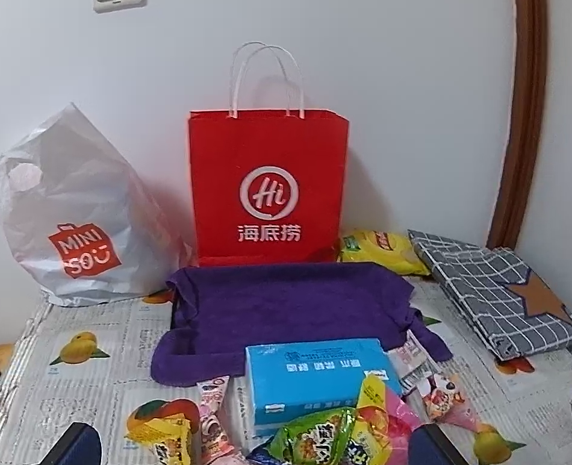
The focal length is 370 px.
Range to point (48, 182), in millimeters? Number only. 389
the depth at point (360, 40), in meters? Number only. 0.61
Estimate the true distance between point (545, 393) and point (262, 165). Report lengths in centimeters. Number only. 53
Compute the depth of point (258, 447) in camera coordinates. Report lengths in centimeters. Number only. 31
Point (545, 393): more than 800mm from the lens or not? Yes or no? No
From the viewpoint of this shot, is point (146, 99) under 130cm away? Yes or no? Yes
